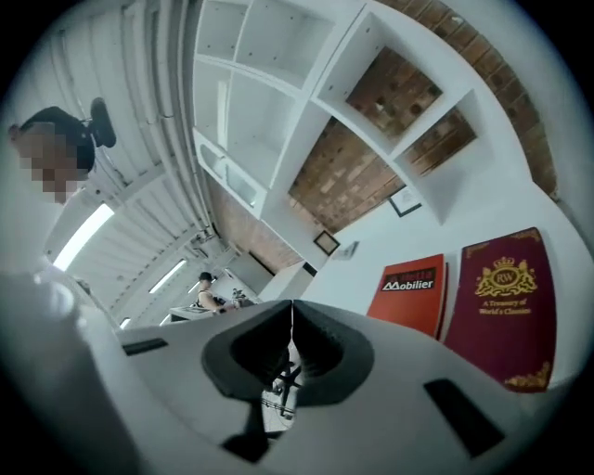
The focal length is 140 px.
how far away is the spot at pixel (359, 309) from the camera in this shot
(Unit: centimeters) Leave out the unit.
37.6
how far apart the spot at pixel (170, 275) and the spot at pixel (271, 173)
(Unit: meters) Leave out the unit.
3.732
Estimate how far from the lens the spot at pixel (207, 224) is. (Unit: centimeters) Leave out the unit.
274.0
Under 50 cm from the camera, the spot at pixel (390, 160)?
yes
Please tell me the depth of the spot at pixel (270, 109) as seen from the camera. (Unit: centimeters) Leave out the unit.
57.0
